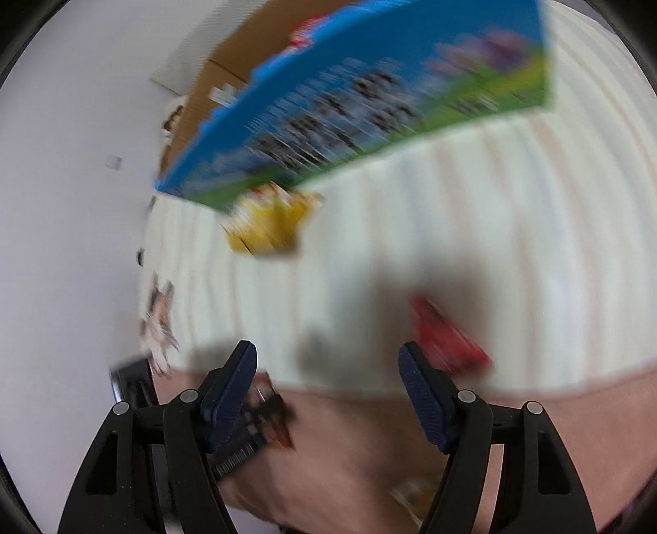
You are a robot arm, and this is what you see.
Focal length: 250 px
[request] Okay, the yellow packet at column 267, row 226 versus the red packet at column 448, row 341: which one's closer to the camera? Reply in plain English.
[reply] The red packet is nearer.
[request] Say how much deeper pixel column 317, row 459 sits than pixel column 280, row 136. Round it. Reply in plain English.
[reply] About 2 inches.
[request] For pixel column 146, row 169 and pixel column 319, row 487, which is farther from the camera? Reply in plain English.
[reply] Pixel column 146, row 169, I'd say.
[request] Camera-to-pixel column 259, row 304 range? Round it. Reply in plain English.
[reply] It's about 10 inches away.
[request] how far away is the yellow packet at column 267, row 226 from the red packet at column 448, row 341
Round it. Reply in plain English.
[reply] ~6 inches
